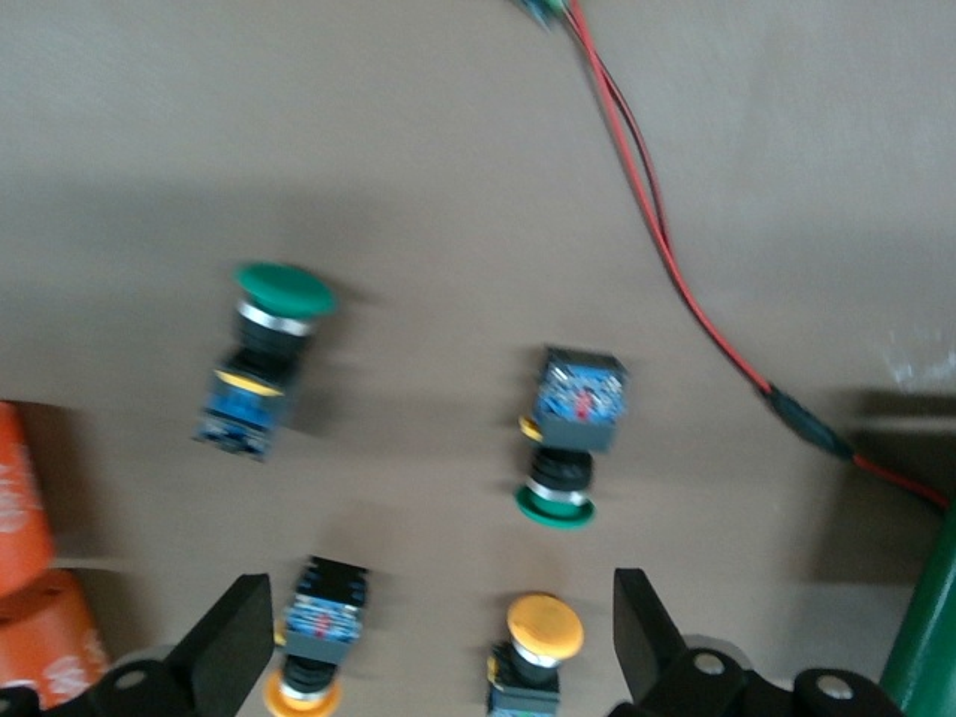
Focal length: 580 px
As the camera sees it, how much left or right, up or down, and forward or back does the green-capped button located at (287,292) need to travel to get to the yellow-cap button located at (545,626)? I need it in inches.
=> Right: 4.3 inches, down: 6.4 inches, forward: 2.6 inches.
Which sideways direction should the gripper take to stay clear of the orange labelled cylinder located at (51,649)?
=> Right.
Up or down in the image: which way must the orange labelled cylinder move to reach the green-capped button located at (287,292)?
=> Up.
